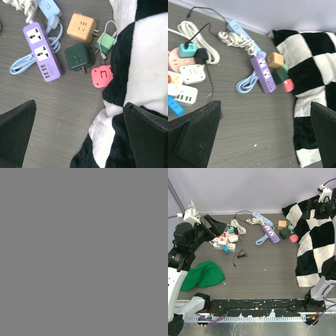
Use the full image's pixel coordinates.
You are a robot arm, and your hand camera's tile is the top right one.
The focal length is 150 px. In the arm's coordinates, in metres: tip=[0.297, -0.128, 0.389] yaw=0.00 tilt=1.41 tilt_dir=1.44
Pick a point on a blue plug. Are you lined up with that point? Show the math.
Blue plug: pixel (173, 106)
Going straight down, the gripper lands at: (180, 141)
Error right in the picture ≈ -0.048 m
Error up in the picture ≈ 0.066 m
Picture right, in the arm's axes = (cos(yaw), sin(yaw)) = (cos(0.00), sin(0.00)) = (1.000, 0.000)
Picture up, in the arm's axes = (-sin(yaw), cos(yaw)) = (0.000, 1.000)
Move = error right * picture right + error up * picture up = -0.048 * (1.000, 0.000) + 0.066 * (0.000, 1.000) = (-0.048, 0.066) m
Goal = tip + move = (0.297, -0.128) + (-0.048, 0.066) = (0.249, -0.062) m
Length of the move = sqrt((-0.048)^2 + 0.066^2) = 0.082 m
Lined up (within 0.02 m)? 0.082 >= 0.02, so no
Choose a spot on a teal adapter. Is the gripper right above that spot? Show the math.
Teal adapter: pixel (187, 50)
Going straight down, the gripper lands at: (180, 141)
Error right in the picture ≈ -0.057 m (measured in the arm's xy plane; from this camera angle, the point appears right of the landing spot)
Error up in the picture ≈ 0.230 m
Picture right, in the arm's axes = (cos(yaw), sin(yaw)) = (cos(0.00), sin(0.00)) = (1.000, 0.000)
Picture up, in the arm's axes = (-sin(yaw), cos(yaw)) = (0.000, 1.000)
Move = error right * picture right + error up * picture up = -0.057 * (1.000, 0.000) + 0.230 * (0.000, 1.000) = (-0.057, 0.230) m
Goal = tip + move = (0.297, -0.128) + (-0.057, 0.230) = (0.240, 0.102) m
Length of the move = sqrt((-0.057)^2 + 0.230^2) = 0.237 m
Lined up (within 0.02 m)? 0.237 >= 0.02, so no
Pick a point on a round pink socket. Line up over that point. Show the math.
Round pink socket: pixel (173, 59)
Going straight down, the gripper lands at: (180, 141)
Error right in the picture ≈ -0.079 m
Error up in the picture ≈ 0.215 m
Picture right, in the arm's axes = (cos(yaw), sin(yaw)) = (cos(0.00), sin(0.00)) = (1.000, 0.000)
Picture up, in the arm's axes = (-sin(yaw), cos(yaw)) = (0.000, 1.000)
Move = error right * picture right + error up * picture up = -0.079 * (1.000, 0.000) + 0.215 * (0.000, 1.000) = (-0.079, 0.215) m
Goal = tip + move = (0.297, -0.128) + (-0.079, 0.215) = (0.218, 0.087) m
Length of the move = sqrt((-0.079)^2 + 0.215^2) = 0.229 m
Already lined up (within 0.02 m)? 0.229 >= 0.02, so no
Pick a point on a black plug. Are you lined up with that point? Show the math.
Black plug: pixel (201, 54)
Going straight down, the gripper lands at: (180, 141)
Error right in the picture ≈ -0.018 m (measured in the arm's xy plane; from this camera angle, the point appears right of the landing spot)
Error up in the picture ≈ 0.234 m
Picture right, in the arm's axes = (cos(yaw), sin(yaw)) = (cos(0.00), sin(0.00)) = (1.000, 0.000)
Picture up, in the arm's axes = (-sin(yaw), cos(yaw)) = (0.000, 1.000)
Move = error right * picture right + error up * picture up = -0.018 * (1.000, 0.000) + 0.234 * (0.000, 1.000) = (-0.018, 0.234) m
Goal = tip + move = (0.297, -0.128) + (-0.018, 0.234) = (0.279, 0.106) m
Length of the move = sqrt((-0.018)^2 + 0.234^2) = 0.235 m
Lined up (within 0.02 m)? 0.235 >= 0.02, so no
